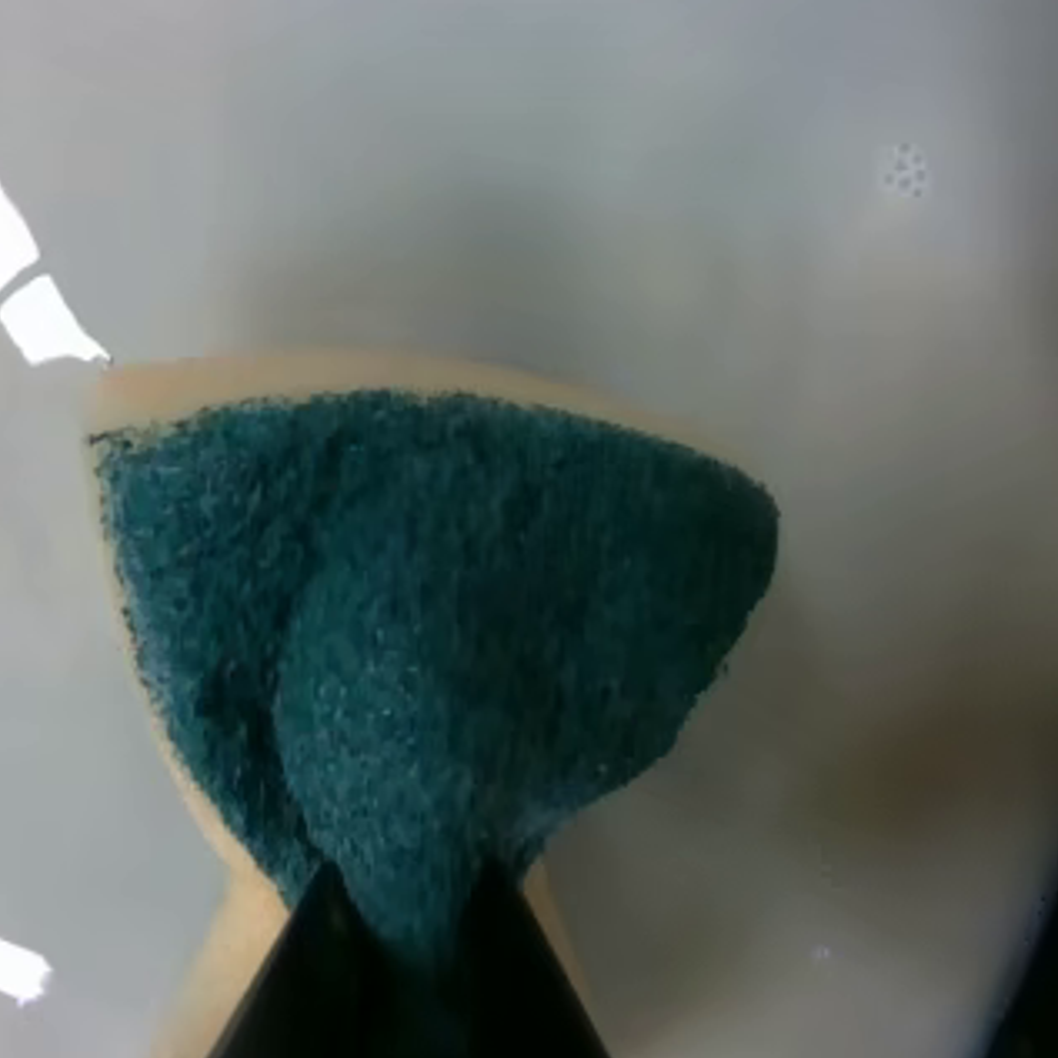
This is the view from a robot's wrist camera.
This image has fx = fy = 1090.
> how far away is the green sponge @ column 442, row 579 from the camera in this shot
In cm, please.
9.7 centimetres.
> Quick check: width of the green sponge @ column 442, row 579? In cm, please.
4.8 centimetres.
